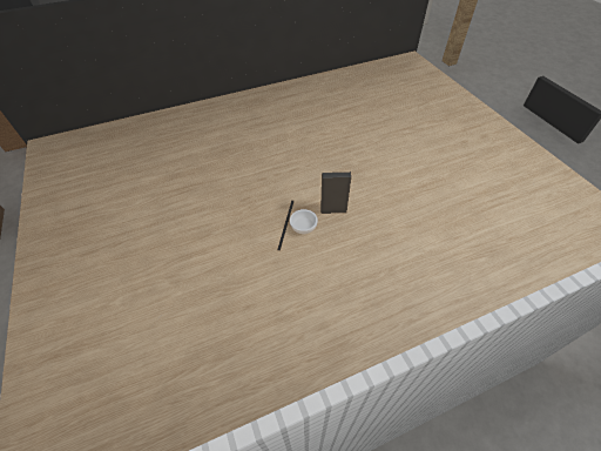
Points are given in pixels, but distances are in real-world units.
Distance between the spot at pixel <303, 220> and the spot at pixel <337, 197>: 4.6 inches
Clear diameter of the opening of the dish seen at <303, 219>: 2.7 inches
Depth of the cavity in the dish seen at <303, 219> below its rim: 0.9 inches
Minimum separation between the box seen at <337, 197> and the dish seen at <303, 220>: 1.1 inches
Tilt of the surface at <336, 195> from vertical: 0 degrees
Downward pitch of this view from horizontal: 51 degrees
